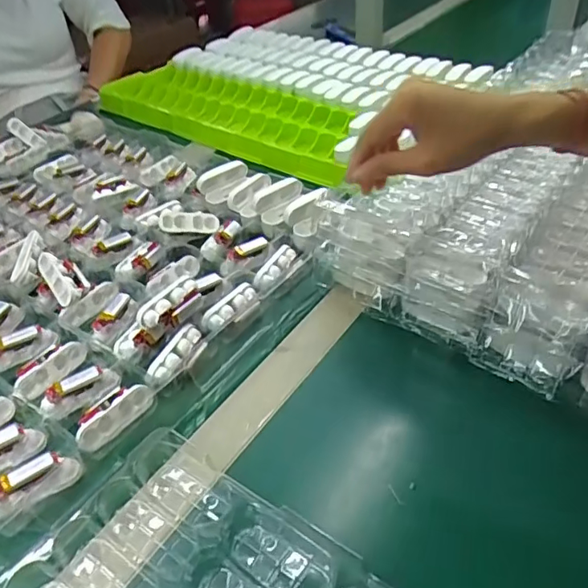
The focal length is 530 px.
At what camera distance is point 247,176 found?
2.191 feet

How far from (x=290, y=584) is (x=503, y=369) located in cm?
22.2

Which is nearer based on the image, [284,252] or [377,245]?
[377,245]

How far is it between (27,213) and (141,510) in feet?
1.36

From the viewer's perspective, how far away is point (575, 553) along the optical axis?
0.34 meters

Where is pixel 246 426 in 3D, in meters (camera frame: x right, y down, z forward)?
(-0.037, 0.102, 0.409)

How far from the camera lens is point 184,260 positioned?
1.778ft

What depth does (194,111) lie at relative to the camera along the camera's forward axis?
0.90 m

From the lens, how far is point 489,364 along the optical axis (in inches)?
16.52

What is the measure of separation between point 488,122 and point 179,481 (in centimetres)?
33.3

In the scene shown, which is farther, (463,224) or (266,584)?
(463,224)

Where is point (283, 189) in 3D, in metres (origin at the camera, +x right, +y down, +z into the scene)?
(-0.012, -0.115, 0.593)

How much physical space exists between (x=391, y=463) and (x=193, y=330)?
202 mm

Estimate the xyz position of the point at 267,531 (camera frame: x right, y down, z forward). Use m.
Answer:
(-0.017, 0.148, 0.335)

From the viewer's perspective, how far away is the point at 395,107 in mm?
373

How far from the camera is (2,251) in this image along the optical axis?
1.852ft

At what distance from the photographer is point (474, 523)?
1.157ft

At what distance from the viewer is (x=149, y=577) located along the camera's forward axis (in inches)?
12.57

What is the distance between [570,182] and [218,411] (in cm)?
38.0

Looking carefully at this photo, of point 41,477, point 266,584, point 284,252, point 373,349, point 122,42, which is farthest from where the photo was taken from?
point 122,42

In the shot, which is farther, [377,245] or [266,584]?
[377,245]

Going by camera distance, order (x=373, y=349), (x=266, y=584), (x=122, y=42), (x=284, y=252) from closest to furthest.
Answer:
(x=266, y=584) → (x=373, y=349) → (x=284, y=252) → (x=122, y=42)

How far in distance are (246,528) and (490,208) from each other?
342 millimetres
